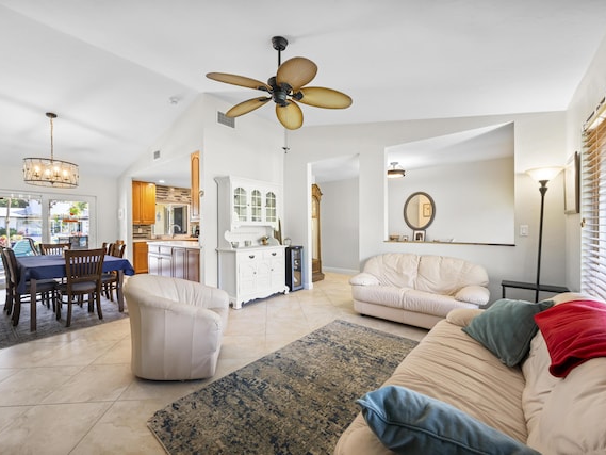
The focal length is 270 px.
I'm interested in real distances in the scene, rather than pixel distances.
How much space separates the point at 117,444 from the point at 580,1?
3811mm

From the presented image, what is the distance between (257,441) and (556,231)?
3700mm

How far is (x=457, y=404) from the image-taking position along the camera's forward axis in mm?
1224

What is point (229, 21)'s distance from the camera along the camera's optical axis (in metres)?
2.29

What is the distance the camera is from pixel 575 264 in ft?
9.17

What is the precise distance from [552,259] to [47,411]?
480cm

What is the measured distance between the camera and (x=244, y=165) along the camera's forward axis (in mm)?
4524

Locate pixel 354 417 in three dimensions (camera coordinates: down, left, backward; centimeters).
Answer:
(119, -32, -172)

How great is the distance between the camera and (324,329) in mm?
3132

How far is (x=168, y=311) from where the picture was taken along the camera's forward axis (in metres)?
1.93

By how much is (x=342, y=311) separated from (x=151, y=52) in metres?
3.89

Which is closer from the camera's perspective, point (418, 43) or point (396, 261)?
point (418, 43)

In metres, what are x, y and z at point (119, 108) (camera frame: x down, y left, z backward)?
(-1.81, 2.79, -4.02)

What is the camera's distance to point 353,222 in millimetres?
6514

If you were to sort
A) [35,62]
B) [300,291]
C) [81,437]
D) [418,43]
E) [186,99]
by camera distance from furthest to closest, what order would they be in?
[300,291] → [186,99] → [35,62] → [418,43] → [81,437]

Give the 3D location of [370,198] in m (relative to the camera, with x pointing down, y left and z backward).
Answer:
(-0.45, -1.03, -4.29)

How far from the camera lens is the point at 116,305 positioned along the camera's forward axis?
404 centimetres

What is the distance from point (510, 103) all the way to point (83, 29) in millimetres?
4556

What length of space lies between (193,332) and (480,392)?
5.90ft

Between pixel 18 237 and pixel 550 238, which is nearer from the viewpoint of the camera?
pixel 550 238

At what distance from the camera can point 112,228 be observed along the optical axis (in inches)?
248

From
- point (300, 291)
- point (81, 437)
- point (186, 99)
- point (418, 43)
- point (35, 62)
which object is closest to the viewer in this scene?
point (81, 437)
